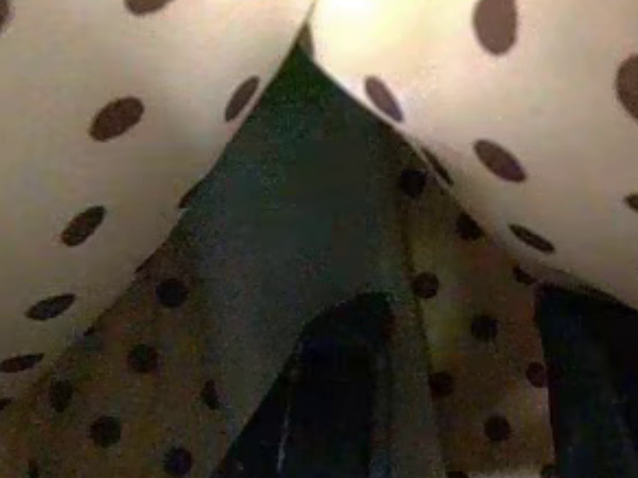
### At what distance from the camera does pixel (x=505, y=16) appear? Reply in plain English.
From where the picture was taken, pixel (x=505, y=16) is about 0.061m away.

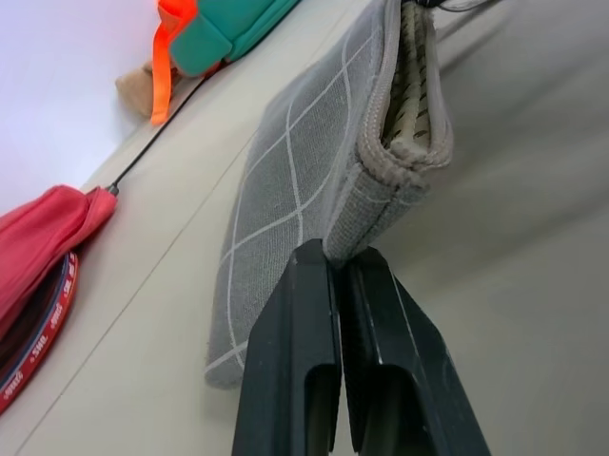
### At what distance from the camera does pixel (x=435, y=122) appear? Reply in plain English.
From where the picture was taken, pixel (x=435, y=122) is about 0.069m away.

